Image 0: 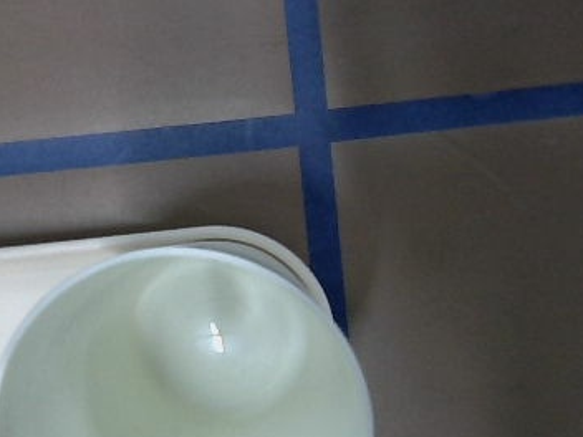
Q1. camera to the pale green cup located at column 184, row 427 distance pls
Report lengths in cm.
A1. 23.5

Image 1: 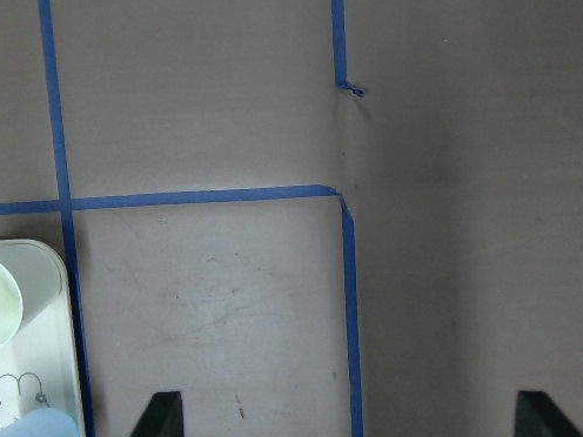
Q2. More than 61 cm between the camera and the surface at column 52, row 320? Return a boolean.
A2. false

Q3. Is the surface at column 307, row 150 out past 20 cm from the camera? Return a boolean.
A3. true

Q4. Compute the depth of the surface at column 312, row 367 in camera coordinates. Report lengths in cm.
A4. 48.0

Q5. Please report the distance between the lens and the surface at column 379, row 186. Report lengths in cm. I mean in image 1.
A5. 45.4

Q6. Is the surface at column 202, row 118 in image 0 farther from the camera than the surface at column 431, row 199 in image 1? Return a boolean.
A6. false

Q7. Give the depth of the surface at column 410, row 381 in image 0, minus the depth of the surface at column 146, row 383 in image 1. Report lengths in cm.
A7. -25.2

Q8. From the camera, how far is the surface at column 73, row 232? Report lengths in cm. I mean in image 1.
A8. 47.7

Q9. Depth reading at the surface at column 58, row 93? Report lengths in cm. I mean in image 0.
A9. 23.1

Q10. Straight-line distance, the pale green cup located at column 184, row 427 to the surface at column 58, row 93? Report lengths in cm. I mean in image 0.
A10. 10.7

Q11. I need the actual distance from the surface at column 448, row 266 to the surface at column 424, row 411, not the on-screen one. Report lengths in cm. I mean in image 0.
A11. 4.7

